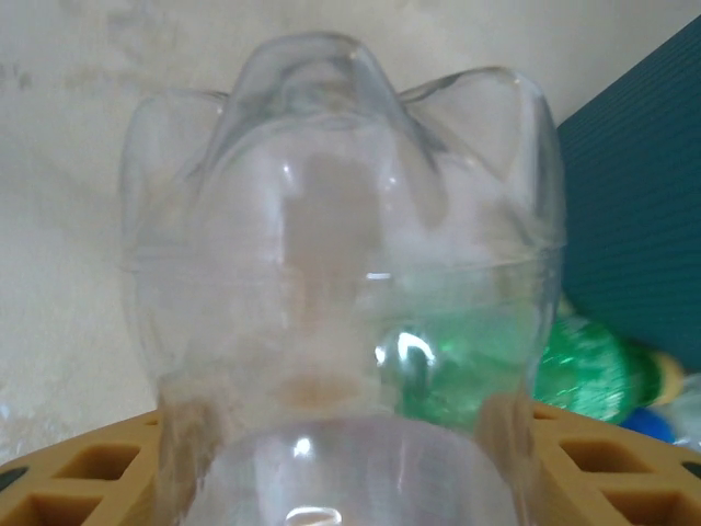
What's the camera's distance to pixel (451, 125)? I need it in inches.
roughly 8.2 in
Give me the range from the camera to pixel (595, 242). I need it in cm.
roughly 24.1 cm
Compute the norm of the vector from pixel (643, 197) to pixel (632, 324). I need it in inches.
roughly 3.0 in
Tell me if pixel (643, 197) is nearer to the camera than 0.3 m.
yes
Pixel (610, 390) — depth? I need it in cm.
roughly 19.8 cm
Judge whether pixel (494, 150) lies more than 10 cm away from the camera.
yes
